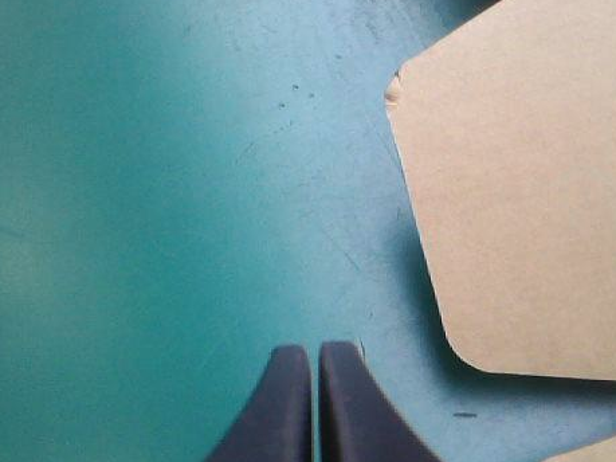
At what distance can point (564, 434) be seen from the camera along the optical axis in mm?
263

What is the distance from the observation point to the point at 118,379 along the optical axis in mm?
294

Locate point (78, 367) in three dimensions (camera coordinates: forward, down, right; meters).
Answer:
(0.298, 0.061, -0.102)

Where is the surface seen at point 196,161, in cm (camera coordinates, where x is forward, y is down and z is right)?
(33.0, -3.5, -5.6)

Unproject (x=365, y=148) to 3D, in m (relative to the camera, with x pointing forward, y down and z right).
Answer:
(0.322, -0.040, 0.028)

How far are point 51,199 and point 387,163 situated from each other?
0.548 feet

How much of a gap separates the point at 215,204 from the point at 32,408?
121 millimetres

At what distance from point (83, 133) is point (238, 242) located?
0.106 metres

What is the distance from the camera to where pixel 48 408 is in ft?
0.961

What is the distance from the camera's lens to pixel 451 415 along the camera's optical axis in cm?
27.1

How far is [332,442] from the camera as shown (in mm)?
91

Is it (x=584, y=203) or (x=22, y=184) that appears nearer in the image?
(x=584, y=203)

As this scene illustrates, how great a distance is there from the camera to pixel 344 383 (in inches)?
3.90

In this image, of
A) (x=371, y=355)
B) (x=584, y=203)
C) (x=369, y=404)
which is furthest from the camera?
(x=371, y=355)

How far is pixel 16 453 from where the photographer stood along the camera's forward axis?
287 millimetres

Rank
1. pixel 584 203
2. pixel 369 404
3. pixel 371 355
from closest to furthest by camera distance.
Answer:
pixel 369 404
pixel 584 203
pixel 371 355

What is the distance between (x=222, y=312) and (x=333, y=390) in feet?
0.677

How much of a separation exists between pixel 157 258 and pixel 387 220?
0.109 m

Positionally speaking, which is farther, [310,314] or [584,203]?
[310,314]

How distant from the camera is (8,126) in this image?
1.151 ft

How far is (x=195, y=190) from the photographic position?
0.324 meters

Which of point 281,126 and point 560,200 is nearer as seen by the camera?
point 560,200

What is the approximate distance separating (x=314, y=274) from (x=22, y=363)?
137 millimetres
